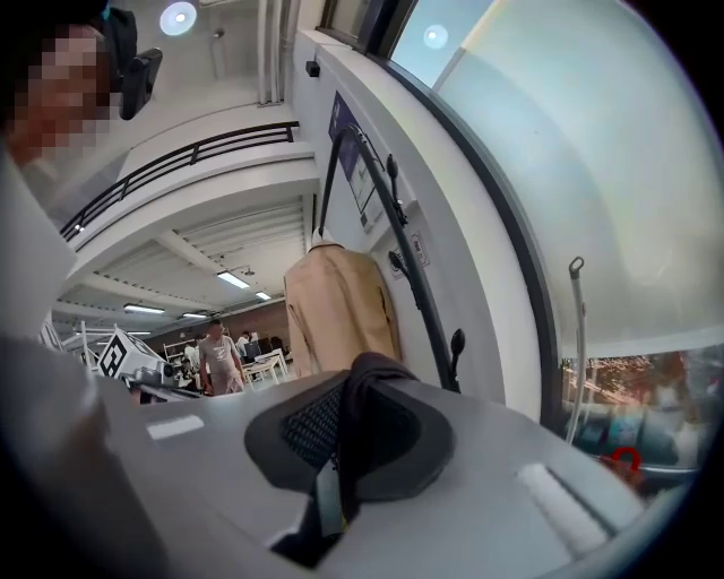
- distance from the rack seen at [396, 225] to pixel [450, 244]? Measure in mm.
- Around 228 mm.
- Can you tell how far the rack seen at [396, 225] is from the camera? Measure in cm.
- The depth is 27.4 cm.
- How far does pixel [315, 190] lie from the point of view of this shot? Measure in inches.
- Looks like 68.2 in.
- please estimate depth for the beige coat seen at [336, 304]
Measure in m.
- It's roughly 0.849 m from the lens.
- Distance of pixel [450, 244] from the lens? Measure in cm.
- 41.6 cm, roughly.
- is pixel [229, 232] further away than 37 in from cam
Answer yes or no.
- yes
